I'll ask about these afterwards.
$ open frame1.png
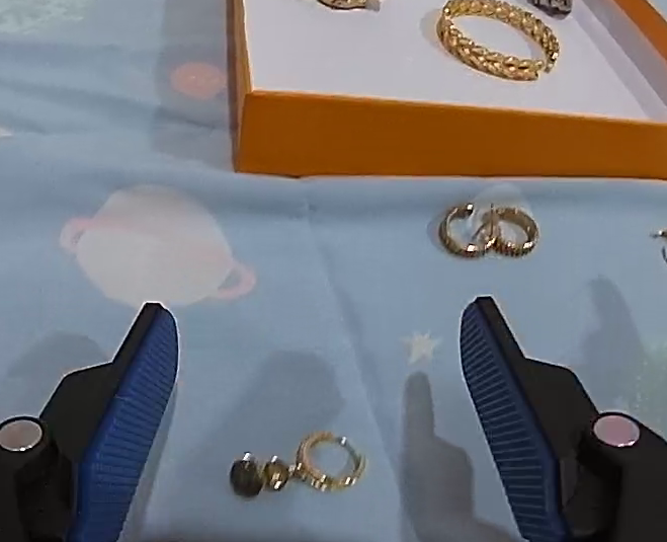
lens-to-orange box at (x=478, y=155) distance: 18.9cm
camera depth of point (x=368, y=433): 14.6cm
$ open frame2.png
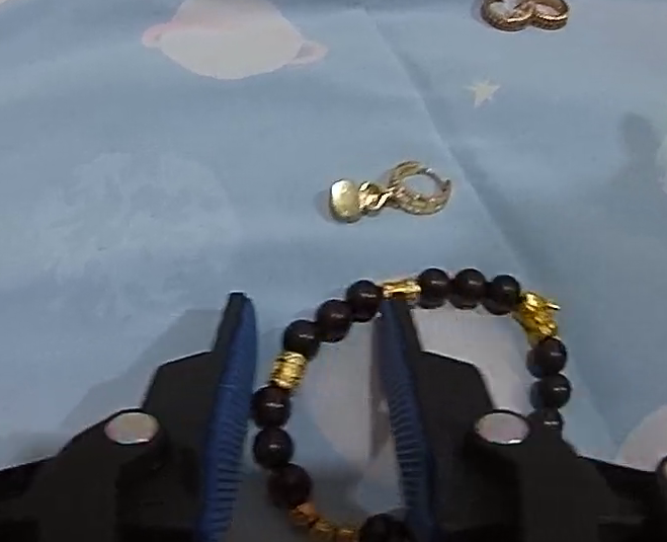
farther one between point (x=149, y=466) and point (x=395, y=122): Point (x=395, y=122)
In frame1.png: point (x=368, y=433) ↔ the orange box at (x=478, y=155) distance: 9.3cm
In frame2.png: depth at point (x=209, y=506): 7.6cm
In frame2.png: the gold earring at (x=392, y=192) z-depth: 14.9cm
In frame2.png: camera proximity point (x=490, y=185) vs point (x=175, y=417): Point (x=175, y=417)
